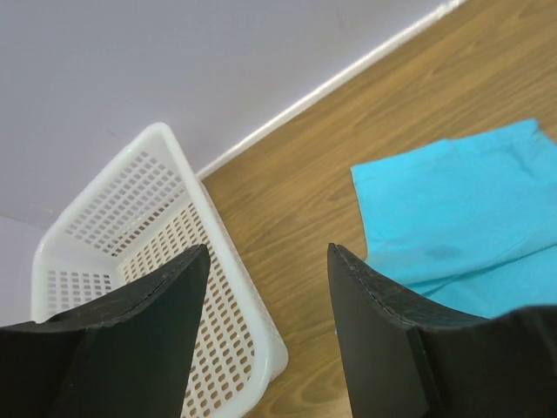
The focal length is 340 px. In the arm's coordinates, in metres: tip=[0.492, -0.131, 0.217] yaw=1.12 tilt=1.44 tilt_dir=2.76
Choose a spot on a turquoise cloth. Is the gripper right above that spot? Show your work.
Turquoise cloth: pixel (459, 212)
Where the gripper would land: (386, 330)
Offset right in the picture ≈ 0.080 m
Offset up in the picture ≈ 0.089 m
Picture right, in the arm's axes = (cos(yaw), sin(yaw)) = (cos(1.12), sin(1.12)) = (0.436, 0.900)
Picture up, in the arm's axes = (-sin(yaw), cos(yaw)) = (-0.900, 0.436)
Move = offset right * picture right + offset up * picture up = 0.080 * (0.436, 0.900) + 0.089 * (-0.900, 0.436) = (-0.045, 0.111) m
New position = tip + move = (0.492, -0.131) + (-0.045, 0.111) = (0.447, -0.020) m
Distance to move = sqrt((-0.045)^2 + 0.111^2) = 0.120 m
Lined up (within 0.02 m)? 0.120 >= 0.02, so no
